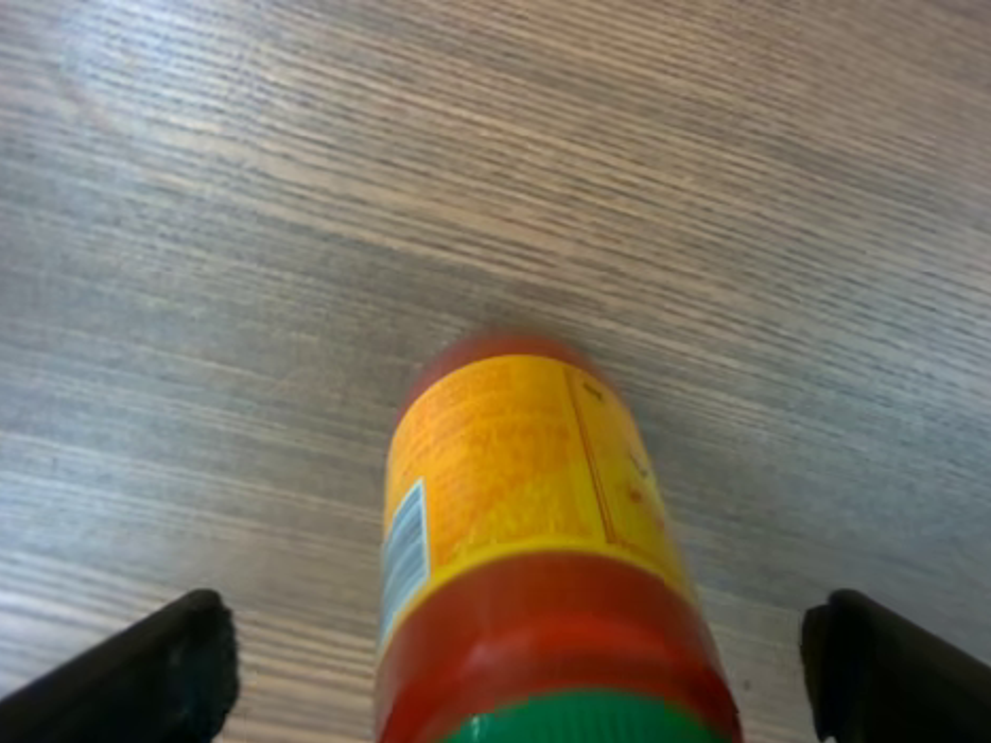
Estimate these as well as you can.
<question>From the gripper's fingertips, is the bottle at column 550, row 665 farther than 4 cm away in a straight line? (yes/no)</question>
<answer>no</answer>
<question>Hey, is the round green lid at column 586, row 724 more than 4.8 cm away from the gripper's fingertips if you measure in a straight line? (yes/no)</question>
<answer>no</answer>
